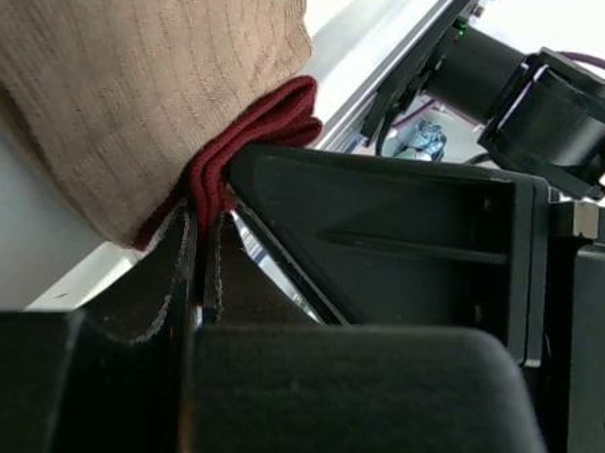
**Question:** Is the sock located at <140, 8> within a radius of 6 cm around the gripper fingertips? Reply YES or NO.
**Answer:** NO

